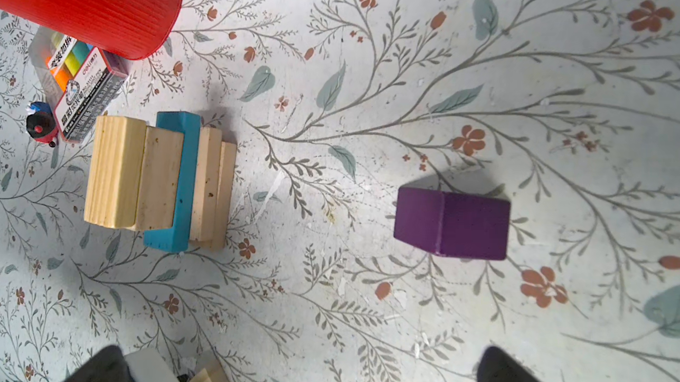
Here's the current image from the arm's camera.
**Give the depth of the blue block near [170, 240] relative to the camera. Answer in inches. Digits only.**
9.3

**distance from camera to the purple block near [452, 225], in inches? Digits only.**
6.8

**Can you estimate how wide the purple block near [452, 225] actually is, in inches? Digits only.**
1.1

